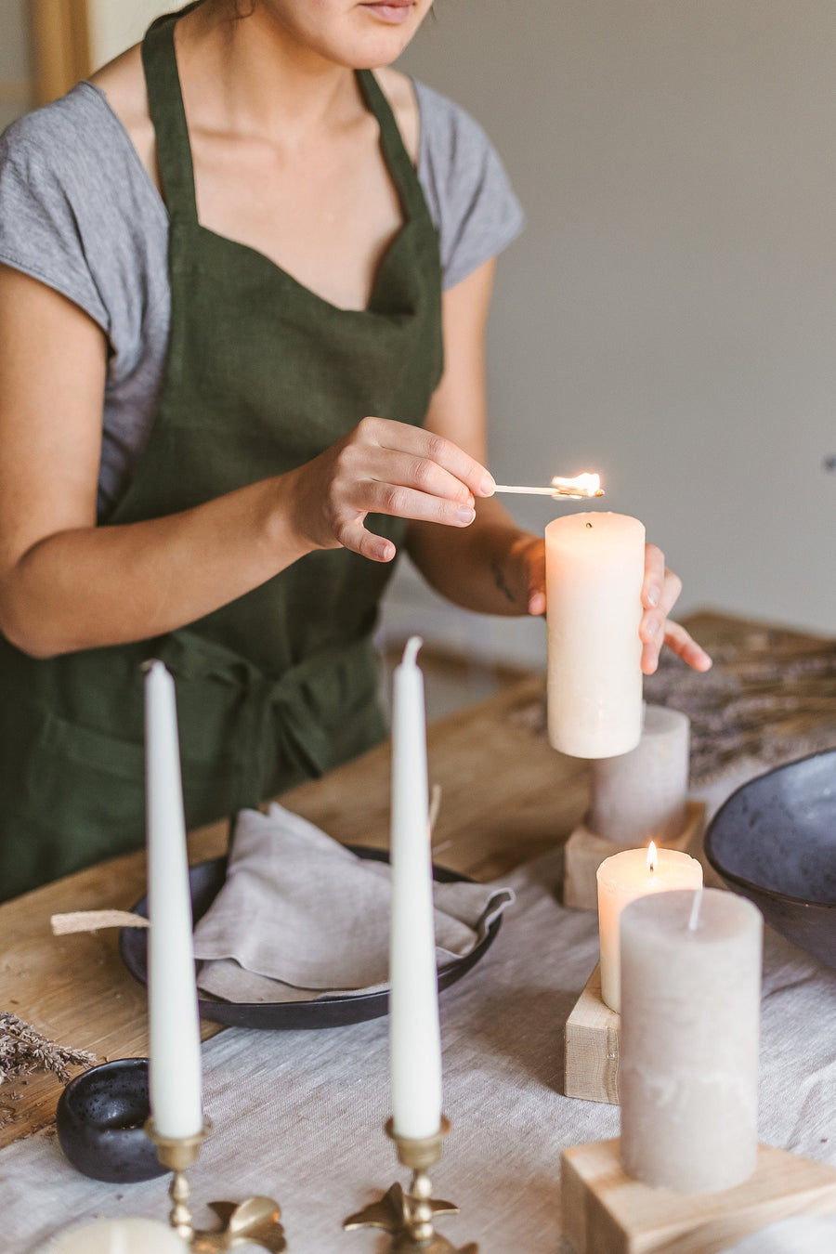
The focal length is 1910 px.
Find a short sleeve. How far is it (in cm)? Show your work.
Pixel: (463, 187)
Opposite edges: (427, 86), (483, 262)
Size in the image = √((483 − 427)² + (262 − 86)²) = 185 px
Physical size ≈ 15.8 cm
Distance from the camera = focal length × physical size ÷ size in the image = 1910 × 15.8 ÷ 185 = 163.1 cm
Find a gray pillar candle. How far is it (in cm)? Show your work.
Pixel: (689, 1038)
Opposite edges: (687, 1192), (692, 893)
Size in the image = √((692 − 687)² + (1192 − 893)²) = 299 px
Physical size ≈ 14.8 cm
Distance from the camera = focal length × physical size ÷ size in the image = 1910 × 14.8 ÷ 299 = 94.5 cm
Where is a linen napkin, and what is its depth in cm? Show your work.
Pixel: (315, 917)
Opposite edges: (197, 924), (513, 899)
Size in the image = √((513 − 197)² + (924 − 899)²) = 317 px
Physical size ≈ 20.6 cm
Distance from the camera = focal length × physical size ÷ size in the image = 1910 × 20.6 ÷ 317 = 124.1 cm
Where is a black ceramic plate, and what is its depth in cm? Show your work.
Pixel: (289, 1011)
Opposite edges: (119, 950), (469, 970)
Size in the image = √((469 − 119)² + (970 − 950)²) = 351 px
Physical size ≈ 20.8 cm
Distance from the camera = focal length × physical size ÷ size in the image = 1910 × 20.8 ÷ 351 = 113.2 cm
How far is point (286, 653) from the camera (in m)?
1.635
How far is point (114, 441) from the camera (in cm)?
150.3
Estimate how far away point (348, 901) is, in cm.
126.7
